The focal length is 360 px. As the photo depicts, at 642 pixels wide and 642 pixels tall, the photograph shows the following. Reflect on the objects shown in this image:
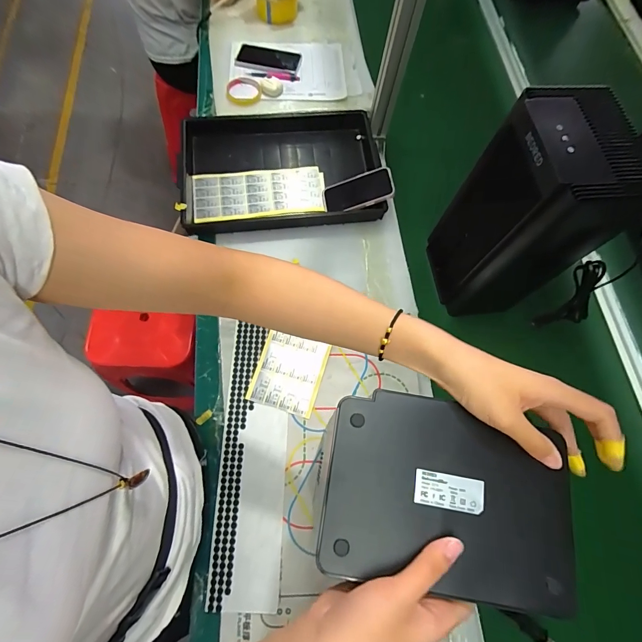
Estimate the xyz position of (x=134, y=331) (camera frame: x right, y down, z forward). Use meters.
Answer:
(-0.495, 0.027, 0.968)

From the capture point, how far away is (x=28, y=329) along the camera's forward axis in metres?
0.231

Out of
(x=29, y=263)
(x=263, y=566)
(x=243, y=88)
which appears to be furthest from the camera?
(x=243, y=88)

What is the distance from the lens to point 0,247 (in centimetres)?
20.8

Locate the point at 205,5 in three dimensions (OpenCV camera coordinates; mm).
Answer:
(-329, -897, 1036)

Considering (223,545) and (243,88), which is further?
(243,88)

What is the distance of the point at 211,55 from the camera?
0.978 meters

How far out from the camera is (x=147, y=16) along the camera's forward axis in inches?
44.37

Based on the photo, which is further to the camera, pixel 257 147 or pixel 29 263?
pixel 257 147

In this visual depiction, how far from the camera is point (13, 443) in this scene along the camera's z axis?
0.205 metres

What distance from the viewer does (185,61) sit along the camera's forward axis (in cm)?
121.4

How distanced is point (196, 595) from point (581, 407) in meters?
0.591

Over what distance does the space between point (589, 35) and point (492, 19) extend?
0.998 ft

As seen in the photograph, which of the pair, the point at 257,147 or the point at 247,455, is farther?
the point at 257,147

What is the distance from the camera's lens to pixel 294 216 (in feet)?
2.535

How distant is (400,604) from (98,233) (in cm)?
33.8

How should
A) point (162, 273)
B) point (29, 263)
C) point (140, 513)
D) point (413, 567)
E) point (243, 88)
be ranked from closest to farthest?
point (29, 263) < point (413, 567) < point (162, 273) < point (140, 513) < point (243, 88)

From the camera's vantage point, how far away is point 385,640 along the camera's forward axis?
236 millimetres

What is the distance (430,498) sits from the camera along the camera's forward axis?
28.7cm

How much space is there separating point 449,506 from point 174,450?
0.341 metres

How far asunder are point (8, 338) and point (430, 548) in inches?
12.24

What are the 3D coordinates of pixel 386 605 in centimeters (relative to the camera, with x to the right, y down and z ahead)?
(4.4, 19.2, 24.5)

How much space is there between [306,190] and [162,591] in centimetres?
72.8
